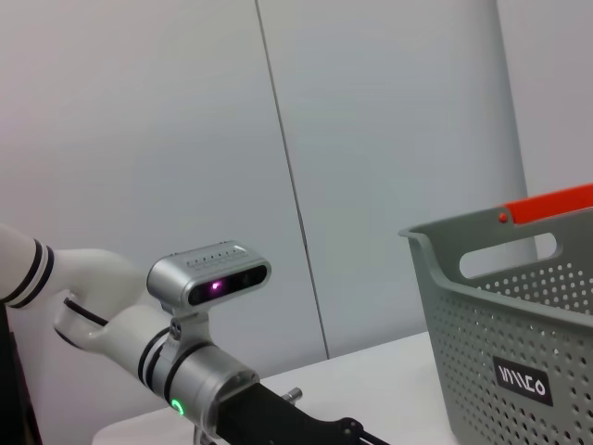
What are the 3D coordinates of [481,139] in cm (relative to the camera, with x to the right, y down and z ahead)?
(27.8, -13.2, 88.2)

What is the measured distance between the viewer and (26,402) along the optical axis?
74.5cm

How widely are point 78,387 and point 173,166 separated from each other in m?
0.325

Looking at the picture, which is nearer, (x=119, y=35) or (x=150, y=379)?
(x=150, y=379)

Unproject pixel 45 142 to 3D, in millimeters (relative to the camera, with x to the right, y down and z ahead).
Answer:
(-337, -107, 740)

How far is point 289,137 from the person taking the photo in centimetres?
81.5

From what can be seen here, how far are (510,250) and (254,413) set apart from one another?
61.6 centimetres

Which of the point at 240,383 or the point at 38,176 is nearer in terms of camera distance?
the point at 240,383

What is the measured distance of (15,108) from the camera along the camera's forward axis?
0.729m

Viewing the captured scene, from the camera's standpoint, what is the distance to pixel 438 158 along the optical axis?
2.857 feet

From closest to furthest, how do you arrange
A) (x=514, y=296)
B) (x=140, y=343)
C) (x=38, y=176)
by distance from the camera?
(x=140, y=343)
(x=514, y=296)
(x=38, y=176)

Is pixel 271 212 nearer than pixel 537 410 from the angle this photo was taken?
No

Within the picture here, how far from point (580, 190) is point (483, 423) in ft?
0.910

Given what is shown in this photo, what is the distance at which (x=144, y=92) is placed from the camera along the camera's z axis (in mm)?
764

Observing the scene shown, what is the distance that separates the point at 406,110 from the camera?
2.797ft

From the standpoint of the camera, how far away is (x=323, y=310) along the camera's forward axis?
844 mm

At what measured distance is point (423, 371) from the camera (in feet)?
2.289

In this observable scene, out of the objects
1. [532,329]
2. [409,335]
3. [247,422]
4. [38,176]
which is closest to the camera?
[532,329]

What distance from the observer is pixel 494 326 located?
1.273 ft

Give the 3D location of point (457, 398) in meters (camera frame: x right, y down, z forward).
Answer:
(0.132, 0.150, 0.487)

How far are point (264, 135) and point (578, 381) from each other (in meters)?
0.574

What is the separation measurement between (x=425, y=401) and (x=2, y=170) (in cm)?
59.4

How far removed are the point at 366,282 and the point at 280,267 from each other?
137 millimetres
